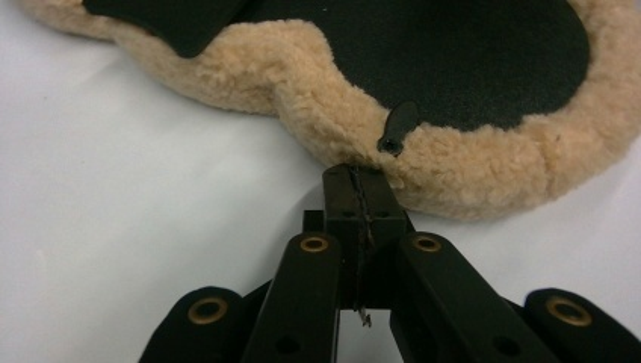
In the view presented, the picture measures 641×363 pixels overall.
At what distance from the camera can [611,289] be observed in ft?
0.342

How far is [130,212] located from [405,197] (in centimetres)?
10.1

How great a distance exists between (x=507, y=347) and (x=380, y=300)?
0.033 metres

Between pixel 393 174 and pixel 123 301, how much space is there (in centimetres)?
9.7

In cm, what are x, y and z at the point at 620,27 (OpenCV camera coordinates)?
(12.4, -6.4, 13.5)

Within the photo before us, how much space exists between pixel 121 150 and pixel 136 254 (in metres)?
0.048

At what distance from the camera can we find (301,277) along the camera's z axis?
6.2cm

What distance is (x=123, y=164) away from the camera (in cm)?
13.4

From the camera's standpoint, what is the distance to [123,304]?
10.7 cm

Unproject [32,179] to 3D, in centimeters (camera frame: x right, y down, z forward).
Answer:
(-11.6, -0.1, 13.1)

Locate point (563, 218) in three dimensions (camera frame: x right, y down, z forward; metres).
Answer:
(0.087, 0.013, 0.116)

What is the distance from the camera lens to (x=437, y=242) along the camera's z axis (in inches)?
2.87

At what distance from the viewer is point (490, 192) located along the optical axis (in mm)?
96

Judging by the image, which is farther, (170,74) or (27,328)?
(170,74)

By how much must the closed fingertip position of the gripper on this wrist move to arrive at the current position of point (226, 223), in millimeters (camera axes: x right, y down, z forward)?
(-45, 13, 9)

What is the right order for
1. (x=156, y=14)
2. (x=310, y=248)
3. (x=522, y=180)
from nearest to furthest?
1. (x=310, y=248)
2. (x=522, y=180)
3. (x=156, y=14)

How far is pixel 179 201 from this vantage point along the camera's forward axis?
0.411ft

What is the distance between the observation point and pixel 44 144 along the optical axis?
0.139m

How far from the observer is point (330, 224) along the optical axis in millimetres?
77

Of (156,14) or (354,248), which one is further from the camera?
(156,14)

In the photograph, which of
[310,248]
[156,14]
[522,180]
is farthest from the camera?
[156,14]

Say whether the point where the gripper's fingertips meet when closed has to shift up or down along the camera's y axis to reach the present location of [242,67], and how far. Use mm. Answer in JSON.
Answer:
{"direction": "up", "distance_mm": 42}

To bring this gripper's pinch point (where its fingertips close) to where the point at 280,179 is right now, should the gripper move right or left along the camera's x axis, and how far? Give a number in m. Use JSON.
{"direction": "left", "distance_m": 0.025}

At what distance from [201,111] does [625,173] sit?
0.172m

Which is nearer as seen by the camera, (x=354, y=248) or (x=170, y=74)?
(x=354, y=248)

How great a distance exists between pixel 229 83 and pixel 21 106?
0.104 metres

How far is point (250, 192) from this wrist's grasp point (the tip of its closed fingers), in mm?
40
